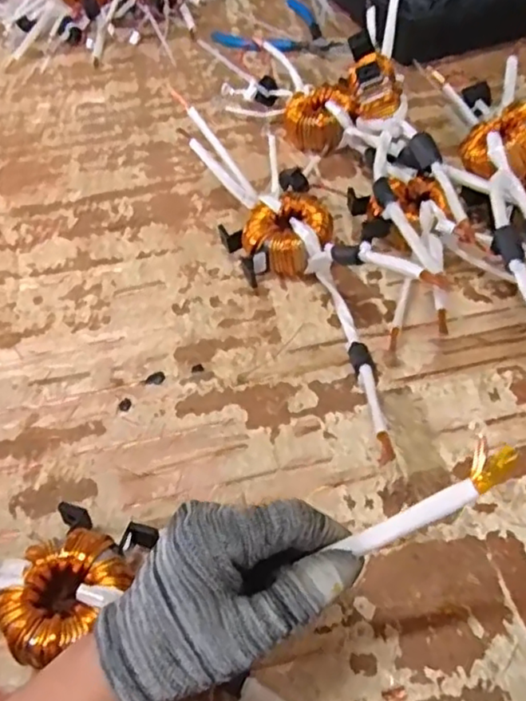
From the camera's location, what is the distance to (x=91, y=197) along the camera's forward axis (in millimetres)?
593

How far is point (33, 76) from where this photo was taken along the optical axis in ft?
2.40

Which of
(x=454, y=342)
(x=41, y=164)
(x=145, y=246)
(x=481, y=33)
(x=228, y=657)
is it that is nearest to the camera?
(x=228, y=657)

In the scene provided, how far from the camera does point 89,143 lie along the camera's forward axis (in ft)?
2.12

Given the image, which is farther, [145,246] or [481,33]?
[481,33]

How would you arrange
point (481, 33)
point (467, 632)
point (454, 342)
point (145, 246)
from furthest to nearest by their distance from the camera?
point (481, 33) > point (145, 246) > point (454, 342) > point (467, 632)

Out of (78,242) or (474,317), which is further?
(78,242)

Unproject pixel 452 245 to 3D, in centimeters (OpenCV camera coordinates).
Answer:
(15.5, -8.6, 51.4)

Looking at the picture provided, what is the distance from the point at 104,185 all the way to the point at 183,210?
9.0cm

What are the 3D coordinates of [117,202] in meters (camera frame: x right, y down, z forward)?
(-0.135, -0.138, 0.589)

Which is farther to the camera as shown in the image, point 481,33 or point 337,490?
point 481,33

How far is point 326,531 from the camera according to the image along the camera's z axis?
0.906 ft

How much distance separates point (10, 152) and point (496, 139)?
1.519ft

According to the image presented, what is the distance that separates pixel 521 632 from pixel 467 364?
0.19 metres

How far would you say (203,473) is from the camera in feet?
1.36

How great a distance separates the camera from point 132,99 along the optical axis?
693mm

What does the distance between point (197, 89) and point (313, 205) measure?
27.8cm

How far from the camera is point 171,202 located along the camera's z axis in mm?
584

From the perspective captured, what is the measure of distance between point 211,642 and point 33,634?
0.11 meters

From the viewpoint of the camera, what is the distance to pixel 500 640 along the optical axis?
0.34 metres

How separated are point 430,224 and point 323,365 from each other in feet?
0.48

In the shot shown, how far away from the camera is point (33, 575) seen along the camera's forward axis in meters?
0.33

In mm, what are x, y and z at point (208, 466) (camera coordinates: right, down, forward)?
(-36, 78, 417)
